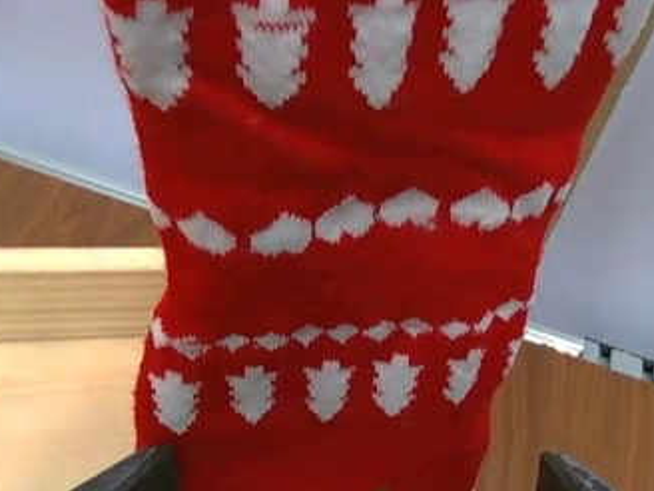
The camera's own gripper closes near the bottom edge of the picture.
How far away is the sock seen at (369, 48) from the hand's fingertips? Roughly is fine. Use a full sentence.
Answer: The separation between the fingertips and the sock seen at (369, 48) measures 8 cm.
